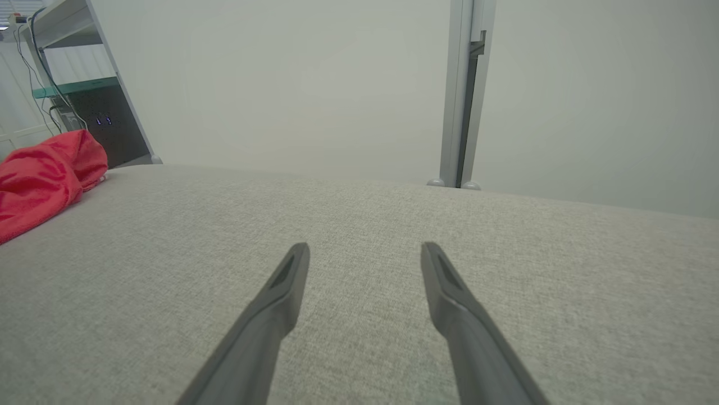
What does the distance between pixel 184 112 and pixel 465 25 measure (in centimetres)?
75.5

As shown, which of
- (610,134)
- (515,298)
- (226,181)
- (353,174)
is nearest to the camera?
(515,298)

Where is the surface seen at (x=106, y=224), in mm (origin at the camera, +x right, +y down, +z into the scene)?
(-218, 0, 232)

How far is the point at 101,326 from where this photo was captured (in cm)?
13.2

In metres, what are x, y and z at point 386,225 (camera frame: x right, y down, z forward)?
(0.019, 0.001, 0.198)

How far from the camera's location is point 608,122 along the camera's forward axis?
422 millimetres

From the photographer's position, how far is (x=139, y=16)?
67.2 centimetres

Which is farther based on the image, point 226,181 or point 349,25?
point 349,25

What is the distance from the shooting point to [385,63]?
1.683ft

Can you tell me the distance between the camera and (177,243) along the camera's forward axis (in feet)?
0.632

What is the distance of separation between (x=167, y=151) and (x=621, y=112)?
115.5 cm

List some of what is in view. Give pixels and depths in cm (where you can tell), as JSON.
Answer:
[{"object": "grey post", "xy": [459, 86], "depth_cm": 48.9}, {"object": "garment", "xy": [44, 174]}]

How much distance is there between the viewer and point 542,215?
0.204m

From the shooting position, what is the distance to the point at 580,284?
134 millimetres

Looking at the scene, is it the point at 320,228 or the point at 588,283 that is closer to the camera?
the point at 588,283

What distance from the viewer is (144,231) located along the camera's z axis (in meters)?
0.213

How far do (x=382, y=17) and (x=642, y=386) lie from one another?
0.572 m

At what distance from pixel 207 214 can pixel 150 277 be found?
3.19 inches
